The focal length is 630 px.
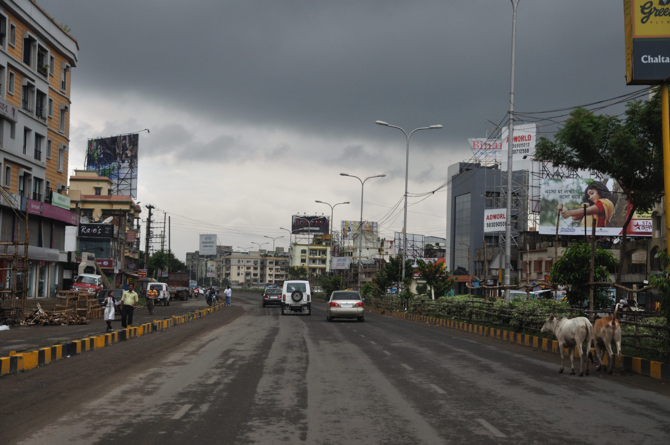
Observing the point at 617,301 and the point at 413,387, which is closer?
the point at 413,387

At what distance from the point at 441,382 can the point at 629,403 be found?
3079 millimetres

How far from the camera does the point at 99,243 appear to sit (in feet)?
241

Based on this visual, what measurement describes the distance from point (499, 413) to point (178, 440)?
4.17m

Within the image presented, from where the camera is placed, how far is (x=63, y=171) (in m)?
47.9

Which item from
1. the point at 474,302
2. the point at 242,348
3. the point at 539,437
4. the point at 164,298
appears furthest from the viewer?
the point at 164,298

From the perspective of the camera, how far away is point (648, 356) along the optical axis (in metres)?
14.3

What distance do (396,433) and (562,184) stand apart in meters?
54.7

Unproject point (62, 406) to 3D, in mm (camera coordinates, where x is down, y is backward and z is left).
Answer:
(2513, -8641, 3712)

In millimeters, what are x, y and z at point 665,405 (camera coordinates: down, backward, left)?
(2702, -9367, -4888)

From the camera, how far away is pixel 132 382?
1088 cm

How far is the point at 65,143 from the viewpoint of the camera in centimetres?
4800

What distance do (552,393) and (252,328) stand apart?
57.5ft

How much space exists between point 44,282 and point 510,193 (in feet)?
116

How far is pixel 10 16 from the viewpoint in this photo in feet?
128

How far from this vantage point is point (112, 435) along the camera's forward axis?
22.7 feet

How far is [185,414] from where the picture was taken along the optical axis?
26.5 ft

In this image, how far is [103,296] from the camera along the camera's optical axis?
39.4 m

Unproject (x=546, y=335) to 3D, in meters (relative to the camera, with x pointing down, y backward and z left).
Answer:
(3.71, -20.84, -6.94)

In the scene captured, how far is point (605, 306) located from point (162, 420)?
51.4 feet

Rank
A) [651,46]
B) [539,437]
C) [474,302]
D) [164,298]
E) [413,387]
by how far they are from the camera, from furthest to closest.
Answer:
[164,298]
[474,302]
[651,46]
[413,387]
[539,437]

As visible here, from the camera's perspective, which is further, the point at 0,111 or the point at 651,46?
the point at 0,111

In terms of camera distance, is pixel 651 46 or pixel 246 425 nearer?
pixel 246 425
